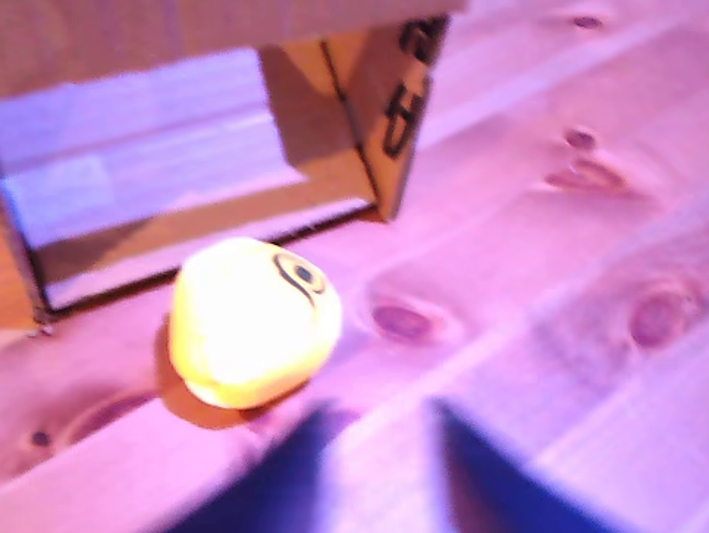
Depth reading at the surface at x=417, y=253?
The surface at x=417, y=253 sits about 284 mm away.
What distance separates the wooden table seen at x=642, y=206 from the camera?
That's 319 mm.
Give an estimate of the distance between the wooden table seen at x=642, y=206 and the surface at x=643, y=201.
It's about 4 mm.
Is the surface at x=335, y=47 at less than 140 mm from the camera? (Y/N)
N
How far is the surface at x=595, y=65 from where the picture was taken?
Roughly 379 mm from the viewpoint.
